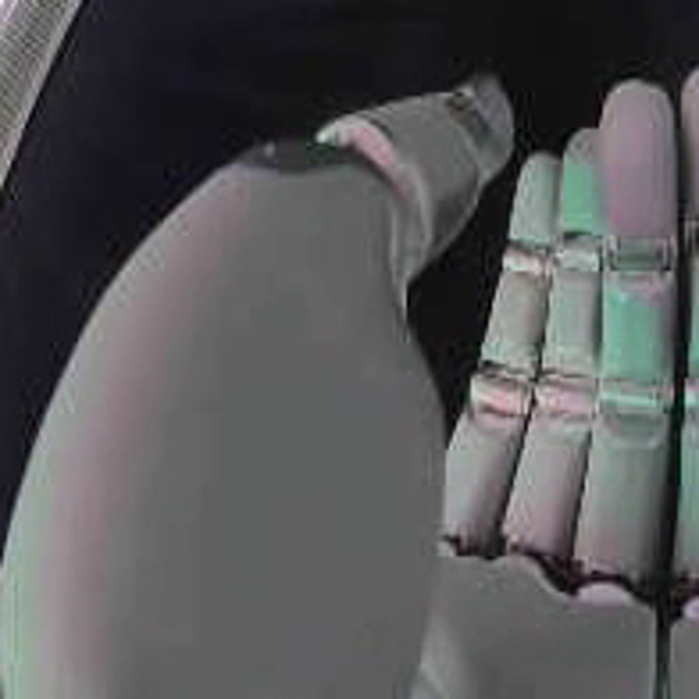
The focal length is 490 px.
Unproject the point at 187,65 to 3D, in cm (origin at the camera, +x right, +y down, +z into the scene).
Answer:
(-32.0, -42.5, 84.4)

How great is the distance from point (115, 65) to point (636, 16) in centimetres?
103.8

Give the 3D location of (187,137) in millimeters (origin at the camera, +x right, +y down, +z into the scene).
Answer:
(-290, -291, 800)

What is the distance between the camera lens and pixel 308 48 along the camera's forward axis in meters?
0.713

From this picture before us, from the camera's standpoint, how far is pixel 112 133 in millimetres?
913

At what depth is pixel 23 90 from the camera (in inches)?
43.42

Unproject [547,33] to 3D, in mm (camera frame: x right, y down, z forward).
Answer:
(257, -330, 547)

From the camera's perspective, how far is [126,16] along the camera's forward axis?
0.997 meters

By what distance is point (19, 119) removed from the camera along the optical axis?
111.5cm

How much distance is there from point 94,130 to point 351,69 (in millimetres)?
632

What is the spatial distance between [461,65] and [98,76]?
0.871 metres

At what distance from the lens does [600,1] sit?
514 mm

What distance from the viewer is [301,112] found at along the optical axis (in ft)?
2.284

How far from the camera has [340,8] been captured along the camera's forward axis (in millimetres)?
700

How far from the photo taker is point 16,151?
1129 mm
